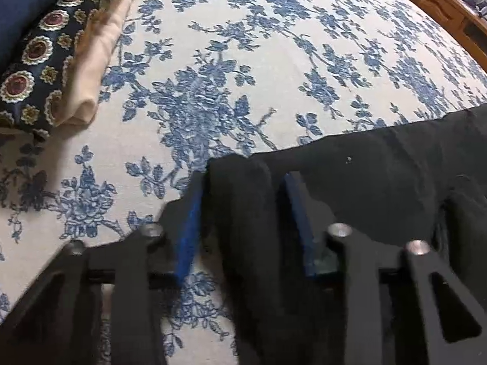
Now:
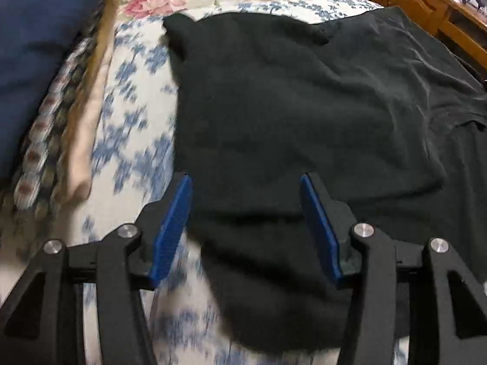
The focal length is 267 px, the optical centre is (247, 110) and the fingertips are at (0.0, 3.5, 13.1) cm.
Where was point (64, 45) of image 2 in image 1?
out of view
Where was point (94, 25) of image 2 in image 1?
out of view
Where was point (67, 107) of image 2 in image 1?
[87, 11]
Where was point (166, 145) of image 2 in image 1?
[192, 78]
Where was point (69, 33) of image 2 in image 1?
out of view
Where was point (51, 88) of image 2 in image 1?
out of view
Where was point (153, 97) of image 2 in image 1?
[179, 31]
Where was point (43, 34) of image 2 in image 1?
out of view
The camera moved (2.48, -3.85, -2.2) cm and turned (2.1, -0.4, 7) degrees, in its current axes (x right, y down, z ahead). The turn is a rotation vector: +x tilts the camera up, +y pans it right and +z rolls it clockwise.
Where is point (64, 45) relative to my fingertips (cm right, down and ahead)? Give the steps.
In image 1: out of view, so can't triangulate
Depth by eye: about 15.5 cm
Right of the camera: about -13.2 cm
Down from the camera: about -4.7 cm
From the fingertips = (right, down, depth) - fingertips = (-13.2, -4.7, 15.5) - (0.0, 3.5, 13.1) = (-13.2, -8.2, 2.4) cm
Is that point where the fingertips would close? no
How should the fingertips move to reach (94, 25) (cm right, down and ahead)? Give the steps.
In image 1: out of view, so can't triangulate
Depth by eye: about 20.4 cm
Right of the camera: about -13.8 cm
Down from the camera: about -7.7 cm
From the fingertips = (right, down, depth) - fingertips = (-13.8, -7.7, 20.4) - (0.0, 3.5, 13.1) = (-13.8, -11.2, 7.3) cm
Is that point where the fingertips would close? no
